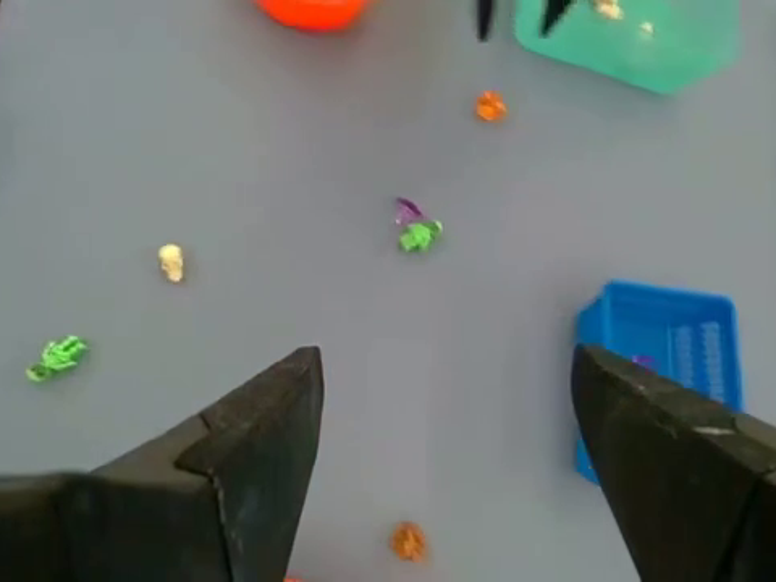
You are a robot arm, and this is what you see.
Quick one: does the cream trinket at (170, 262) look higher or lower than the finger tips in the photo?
Higher.
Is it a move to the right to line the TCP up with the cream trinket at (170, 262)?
No.
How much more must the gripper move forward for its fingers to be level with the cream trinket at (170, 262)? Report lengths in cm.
23.7cm.
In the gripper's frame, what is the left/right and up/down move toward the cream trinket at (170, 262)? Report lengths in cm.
Left by 16.3cm, down by 5.0cm.
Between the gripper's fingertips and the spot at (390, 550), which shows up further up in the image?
The gripper's fingertips.
